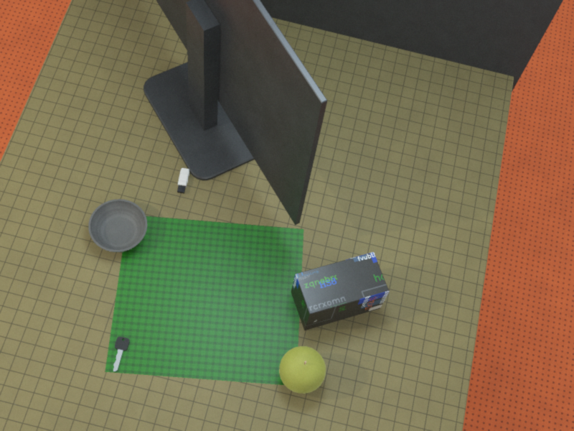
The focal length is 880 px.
What is the distance between the camera and point [183, 58]? About 1.55 metres from the camera.
What distance is the key at pixel [120, 348] from the camera at? 1.31 metres or so.
What depth does the camera see the plug at pixel [183, 180] at? 1.43 metres.
